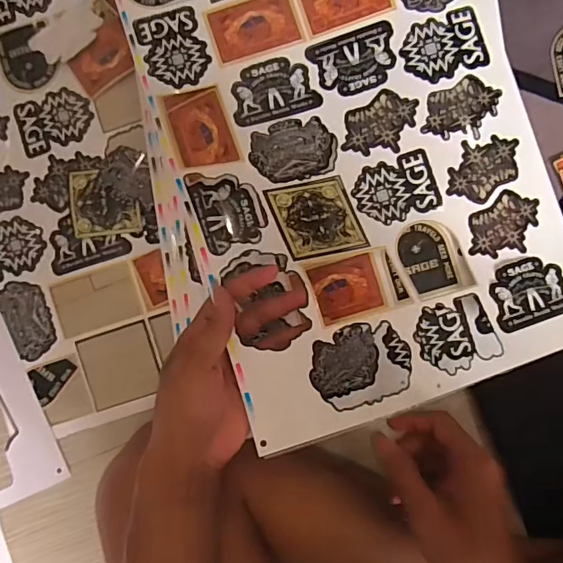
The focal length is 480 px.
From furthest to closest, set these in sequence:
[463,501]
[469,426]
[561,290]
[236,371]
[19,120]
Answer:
[19,120] → [469,426] → [561,290] → [236,371] → [463,501]

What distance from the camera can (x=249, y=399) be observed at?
1.187 ft

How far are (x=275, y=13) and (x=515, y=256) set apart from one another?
311 millimetres

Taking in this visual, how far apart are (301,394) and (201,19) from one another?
0.348m

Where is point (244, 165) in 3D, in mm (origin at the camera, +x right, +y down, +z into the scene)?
(-31, -100, 422)

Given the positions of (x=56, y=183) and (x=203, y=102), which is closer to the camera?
(x=203, y=102)

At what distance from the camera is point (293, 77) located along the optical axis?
1.452 ft

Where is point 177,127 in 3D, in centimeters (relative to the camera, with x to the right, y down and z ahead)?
(-9.4, -14.0, 44.7)

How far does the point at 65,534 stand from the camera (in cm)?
49.6

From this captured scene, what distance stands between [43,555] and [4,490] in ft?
0.249

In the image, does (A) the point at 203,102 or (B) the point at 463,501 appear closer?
(B) the point at 463,501

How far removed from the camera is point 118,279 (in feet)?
1.628

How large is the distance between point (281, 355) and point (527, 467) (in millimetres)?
326

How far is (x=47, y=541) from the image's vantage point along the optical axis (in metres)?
0.497

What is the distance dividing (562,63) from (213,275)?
39.7 cm

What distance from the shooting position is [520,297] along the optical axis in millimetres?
410

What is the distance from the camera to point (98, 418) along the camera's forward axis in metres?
0.493

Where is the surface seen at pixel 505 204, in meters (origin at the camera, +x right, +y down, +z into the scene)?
(0.202, -0.069, 0.425)

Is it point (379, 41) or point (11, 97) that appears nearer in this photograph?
point (379, 41)

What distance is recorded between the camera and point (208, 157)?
1.416 ft

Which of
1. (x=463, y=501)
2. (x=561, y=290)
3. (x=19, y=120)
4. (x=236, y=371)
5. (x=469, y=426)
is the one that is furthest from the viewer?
(x=19, y=120)

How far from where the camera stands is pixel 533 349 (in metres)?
0.394

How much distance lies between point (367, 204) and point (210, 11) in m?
0.230
